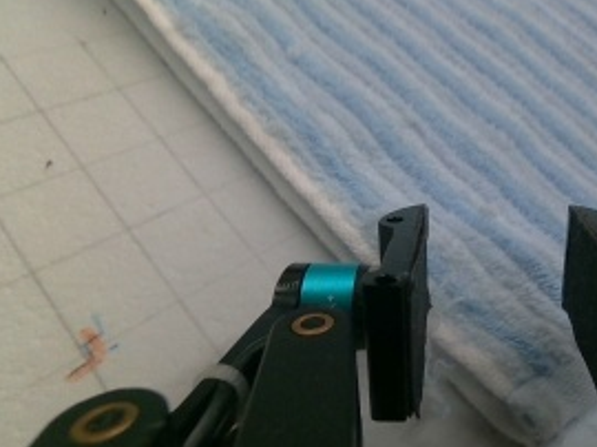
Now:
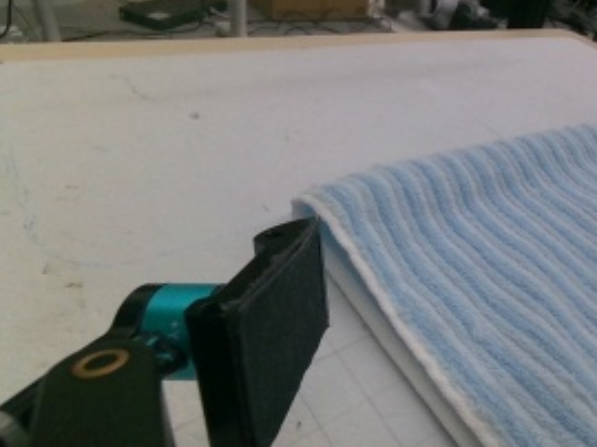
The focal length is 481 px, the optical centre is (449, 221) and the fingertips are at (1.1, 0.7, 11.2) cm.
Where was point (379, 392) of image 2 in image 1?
[178, 131]
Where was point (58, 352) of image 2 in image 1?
out of view
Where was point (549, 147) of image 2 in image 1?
out of view
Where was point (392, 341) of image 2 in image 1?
[176, 63]
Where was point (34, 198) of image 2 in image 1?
out of view
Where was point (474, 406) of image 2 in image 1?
[266, 122]
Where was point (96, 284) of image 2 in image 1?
out of view
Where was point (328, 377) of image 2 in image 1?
[102, 114]
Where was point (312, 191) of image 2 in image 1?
out of view
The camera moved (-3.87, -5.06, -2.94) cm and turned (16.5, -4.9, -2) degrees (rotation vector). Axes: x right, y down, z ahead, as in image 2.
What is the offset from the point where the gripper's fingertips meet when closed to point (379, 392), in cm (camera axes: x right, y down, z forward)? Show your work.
Same point in image 1: (178, 131)
Lens distortion: small
With the camera's turn undone = (178, 131) rotated by (-16.5, 4.9, 2) degrees = (234, 263)
Shift in x = 234 - 379 = -145 px
Pixels from centre = 234 - 449 = -215 px
Depth = (focal length · move right - pixels from centre · move ahead) / shift = (481 · (-3.87) - (-215) · (-2.94)) / (-145) = (-1861.47 - 632.1) / (-145) = -2493.57 / (-145) = 17.2 cm
Right of the camera = (x - centre x) · depth / focal length = (379 - 449) · 17.2 / 481 = -2.5 cm
Down from the camera = (y - centre y) · depth / focal length = (392 - 221) · 17.2 / 481 = 6.1 cm
Offset = (right, down, depth) - fingertips = (-2.5, 6.1, 17.2) - (1.1, 0.7, 11.2) = (-3.6, 5.4, 6.0) cm
Would closing now pinch that exact spot? no
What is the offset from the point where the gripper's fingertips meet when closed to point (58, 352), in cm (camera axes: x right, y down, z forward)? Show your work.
Same point in image 1: out of view, so can't triangulate
Depth by eye ≈ 16.0 cm
Right of the camera ≈ -13.2 cm
Down from the camera ≈ 4.4 cm
Offset = (right, down, depth) - fingertips = (-13.2, 4.4, 16.0) - (1.1, 0.7, 11.2) = (-14.3, 3.7, 4.8) cm
Would closing now pinch that exact spot? no
